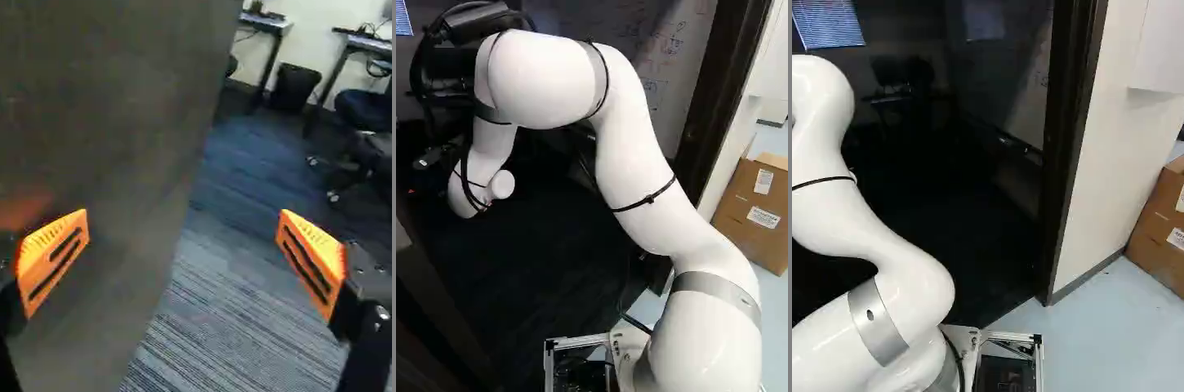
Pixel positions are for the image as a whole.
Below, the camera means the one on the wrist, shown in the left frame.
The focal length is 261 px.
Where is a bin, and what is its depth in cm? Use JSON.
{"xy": [292, 88], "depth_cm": 240.9}
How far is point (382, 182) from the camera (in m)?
1.764
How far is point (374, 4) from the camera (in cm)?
203.4
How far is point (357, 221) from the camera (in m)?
1.417
